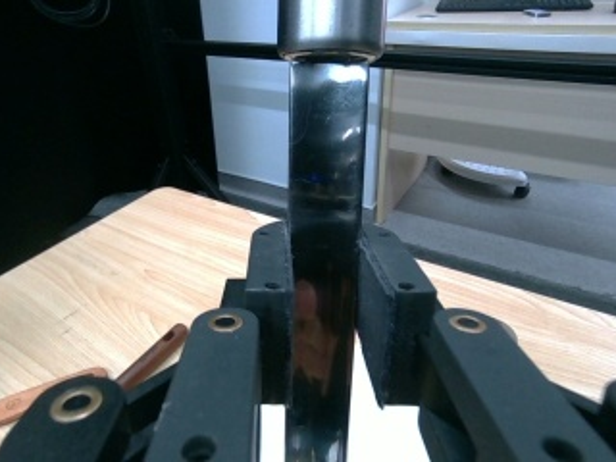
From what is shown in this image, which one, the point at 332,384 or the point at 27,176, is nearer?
the point at 332,384

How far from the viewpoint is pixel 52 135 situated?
139.0 centimetres

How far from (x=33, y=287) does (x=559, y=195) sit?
6.228ft

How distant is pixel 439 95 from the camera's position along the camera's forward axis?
1337 millimetres

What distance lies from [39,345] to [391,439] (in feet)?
1.173

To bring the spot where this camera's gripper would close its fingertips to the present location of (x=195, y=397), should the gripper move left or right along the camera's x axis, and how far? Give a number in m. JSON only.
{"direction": "left", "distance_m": 0.017}

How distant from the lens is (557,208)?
169.3 centimetres

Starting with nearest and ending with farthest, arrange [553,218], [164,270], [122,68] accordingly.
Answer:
[164,270] < [122,68] < [553,218]

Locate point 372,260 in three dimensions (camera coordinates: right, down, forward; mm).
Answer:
(13, 6, 89)

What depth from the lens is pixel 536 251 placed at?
1476 mm

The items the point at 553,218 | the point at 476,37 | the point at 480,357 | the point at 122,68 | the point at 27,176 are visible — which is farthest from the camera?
the point at 553,218

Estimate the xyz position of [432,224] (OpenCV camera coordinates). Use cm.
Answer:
(47.8, -2.6, 165.0)

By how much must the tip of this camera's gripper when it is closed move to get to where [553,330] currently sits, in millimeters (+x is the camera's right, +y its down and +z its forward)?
(237, 90, 308)

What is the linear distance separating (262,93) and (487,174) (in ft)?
3.220

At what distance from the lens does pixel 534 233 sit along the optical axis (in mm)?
1561

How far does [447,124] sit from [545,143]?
0.285 metres

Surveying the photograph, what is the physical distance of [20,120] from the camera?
4.211ft

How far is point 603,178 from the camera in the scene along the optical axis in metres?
1.213

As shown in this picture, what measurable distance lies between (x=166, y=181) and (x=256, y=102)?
48.2 cm

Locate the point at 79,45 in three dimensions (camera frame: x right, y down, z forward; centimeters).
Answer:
(-76.6, -62.5, 135.4)

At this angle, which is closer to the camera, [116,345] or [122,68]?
[116,345]

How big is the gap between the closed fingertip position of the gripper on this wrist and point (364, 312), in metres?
0.027

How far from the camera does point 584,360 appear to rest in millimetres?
390

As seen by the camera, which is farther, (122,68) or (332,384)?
(122,68)

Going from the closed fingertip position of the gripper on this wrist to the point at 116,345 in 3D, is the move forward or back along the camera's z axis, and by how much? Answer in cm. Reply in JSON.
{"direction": "forward", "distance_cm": 30.4}

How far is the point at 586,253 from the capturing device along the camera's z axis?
145.8 cm

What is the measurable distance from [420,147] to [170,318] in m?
1.207
